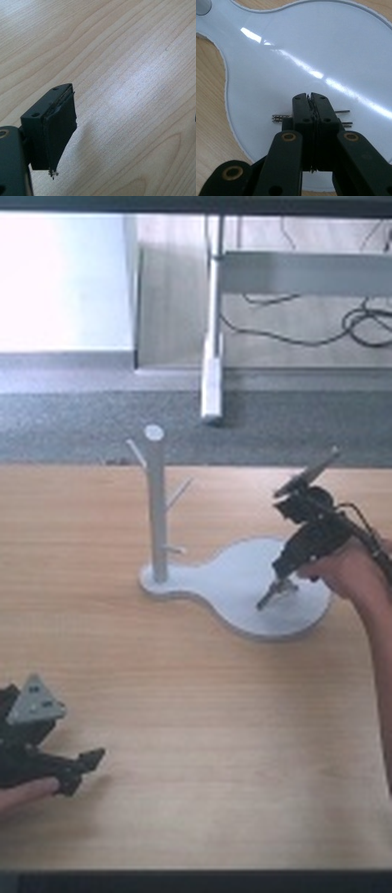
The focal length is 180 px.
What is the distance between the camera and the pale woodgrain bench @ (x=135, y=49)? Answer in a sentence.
The camera depth at the pale woodgrain bench @ (x=135, y=49) is 15.1cm.
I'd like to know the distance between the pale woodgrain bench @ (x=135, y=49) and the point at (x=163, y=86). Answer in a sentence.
The real-world distance between the pale woodgrain bench @ (x=135, y=49) and the point at (x=163, y=86) is approximately 4.2cm.
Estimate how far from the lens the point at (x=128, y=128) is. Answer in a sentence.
Along the camera's viewing axis, the point at (x=128, y=128) is 12.6cm out.
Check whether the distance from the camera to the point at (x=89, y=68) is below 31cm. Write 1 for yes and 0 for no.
1
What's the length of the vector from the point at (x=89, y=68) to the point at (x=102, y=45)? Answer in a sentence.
The estimated distance from the point at (x=102, y=45) to the point at (x=89, y=68) is 2.6cm.
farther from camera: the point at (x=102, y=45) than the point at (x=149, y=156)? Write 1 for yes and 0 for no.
1
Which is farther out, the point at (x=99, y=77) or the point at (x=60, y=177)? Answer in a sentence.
Of the point at (x=99, y=77) and the point at (x=60, y=177), the more remote from the camera is the point at (x=99, y=77).
